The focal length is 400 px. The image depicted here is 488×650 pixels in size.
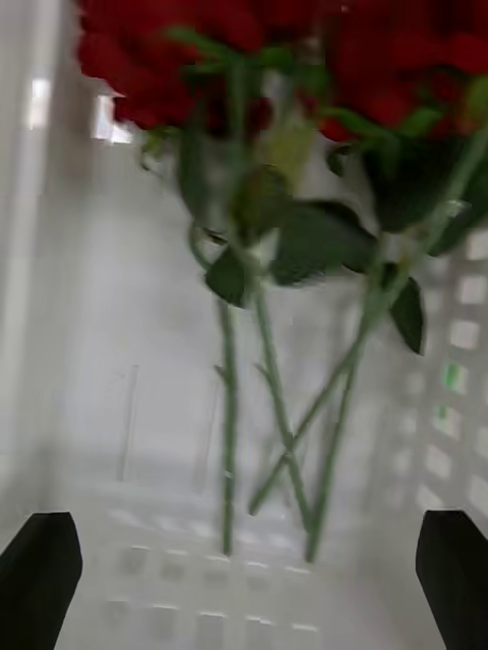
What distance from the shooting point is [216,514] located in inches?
9.94

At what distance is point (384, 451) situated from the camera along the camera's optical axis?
0.251 metres

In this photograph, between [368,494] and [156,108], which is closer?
[156,108]

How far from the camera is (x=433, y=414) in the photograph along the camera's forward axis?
0.237m

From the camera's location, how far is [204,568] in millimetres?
237

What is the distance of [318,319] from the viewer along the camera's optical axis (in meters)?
0.243

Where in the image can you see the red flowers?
(351, 61)

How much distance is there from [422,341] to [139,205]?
189 mm

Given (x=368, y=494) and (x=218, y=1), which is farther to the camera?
(x=368, y=494)

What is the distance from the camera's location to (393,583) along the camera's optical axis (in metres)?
0.239

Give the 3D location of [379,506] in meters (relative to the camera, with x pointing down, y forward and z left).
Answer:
(0.116, 0.255, -0.090)

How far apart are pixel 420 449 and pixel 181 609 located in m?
0.164

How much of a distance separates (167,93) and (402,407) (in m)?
0.216

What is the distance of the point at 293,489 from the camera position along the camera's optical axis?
0.823 feet

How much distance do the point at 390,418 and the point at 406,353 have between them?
42 millimetres

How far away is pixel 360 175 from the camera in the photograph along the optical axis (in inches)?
9.28

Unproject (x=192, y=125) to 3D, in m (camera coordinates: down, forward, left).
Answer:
(-0.087, 0.172, 0.020)
